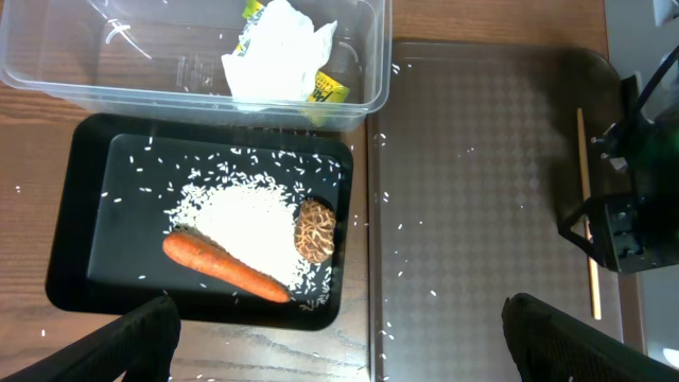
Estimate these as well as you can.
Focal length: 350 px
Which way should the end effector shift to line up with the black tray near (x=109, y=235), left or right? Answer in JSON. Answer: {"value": "left"}
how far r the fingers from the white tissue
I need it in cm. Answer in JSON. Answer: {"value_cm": 29.7}
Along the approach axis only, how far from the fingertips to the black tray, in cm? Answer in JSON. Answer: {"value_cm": 22.7}
